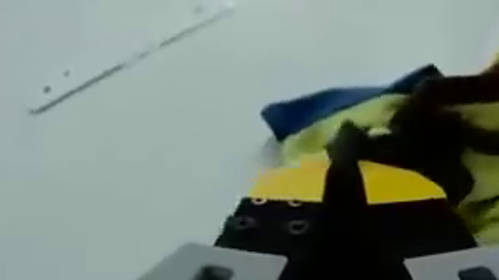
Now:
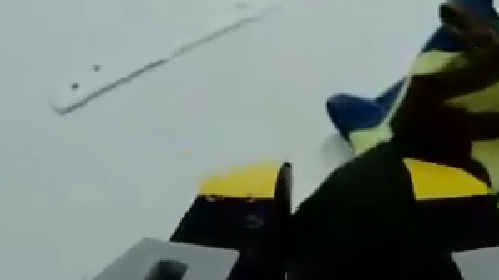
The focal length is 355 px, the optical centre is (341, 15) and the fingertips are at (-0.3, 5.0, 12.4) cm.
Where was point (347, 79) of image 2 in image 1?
[293, 82]
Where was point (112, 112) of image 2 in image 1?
[80, 113]
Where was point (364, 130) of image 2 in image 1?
[299, 134]
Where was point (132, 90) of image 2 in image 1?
[96, 92]
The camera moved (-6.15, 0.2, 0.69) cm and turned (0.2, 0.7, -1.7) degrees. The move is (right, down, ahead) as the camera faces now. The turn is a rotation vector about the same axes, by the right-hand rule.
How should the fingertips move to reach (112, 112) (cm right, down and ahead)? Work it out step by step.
In image 1: (80, 113)
Lens distortion: too large to triangulate
Depth ~ 25.8 cm
Right of the camera ~ -20.3 cm
Down from the camera ~ 8.6 cm
From the fingertips = (right, down, depth) - fingertips = (-20.3, 8.6, 25.8) - (-0.3, 5.0, 12.4) = (-20.0, 3.6, 13.4) cm
Would closing now pinch that exact spot? no
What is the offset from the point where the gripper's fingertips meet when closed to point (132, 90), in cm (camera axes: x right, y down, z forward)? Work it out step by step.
In image 1: (96, 92)
Lens distortion: too large to triangulate
Depth ~ 28.6 cm
Right of the camera ~ -19.6 cm
Down from the camera ~ 7.1 cm
From the fingertips = (right, down, depth) - fingertips = (-19.6, 7.1, 28.6) - (-0.3, 5.0, 12.4) = (-19.3, 2.1, 16.2) cm
Would closing now pinch that exact spot? no
